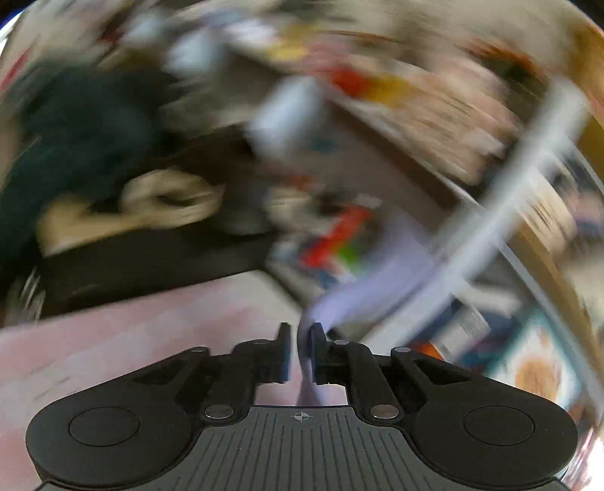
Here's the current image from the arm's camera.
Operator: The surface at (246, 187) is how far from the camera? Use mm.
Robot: roughly 322 mm
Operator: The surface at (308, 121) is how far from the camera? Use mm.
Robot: roughly 618 mm
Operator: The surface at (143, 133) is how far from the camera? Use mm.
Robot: roughly 283 mm
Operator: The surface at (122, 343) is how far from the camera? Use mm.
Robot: roughly 177 mm
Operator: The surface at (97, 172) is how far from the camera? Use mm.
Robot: roughly 218 mm
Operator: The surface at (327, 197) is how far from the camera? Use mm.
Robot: roughly 593 mm
